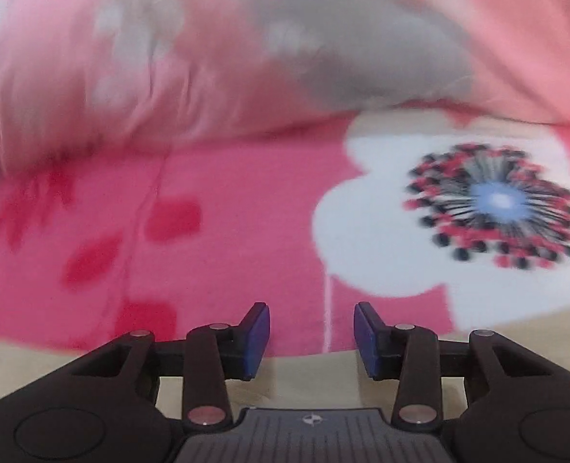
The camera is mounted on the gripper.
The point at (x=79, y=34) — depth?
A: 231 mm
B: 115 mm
A
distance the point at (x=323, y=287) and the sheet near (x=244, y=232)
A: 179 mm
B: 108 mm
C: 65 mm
C
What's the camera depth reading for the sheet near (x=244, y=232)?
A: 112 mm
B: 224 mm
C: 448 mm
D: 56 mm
B
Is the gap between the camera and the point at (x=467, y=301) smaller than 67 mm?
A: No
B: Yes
A
